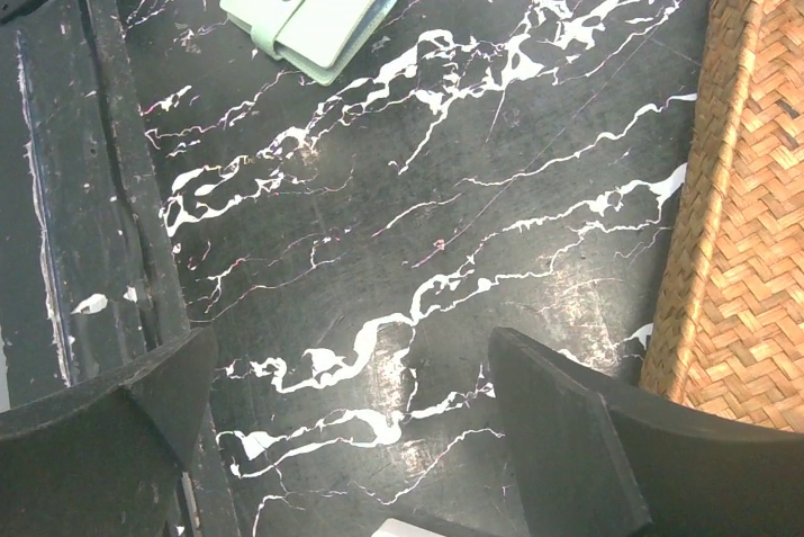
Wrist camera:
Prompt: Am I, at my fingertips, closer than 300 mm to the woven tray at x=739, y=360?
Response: yes

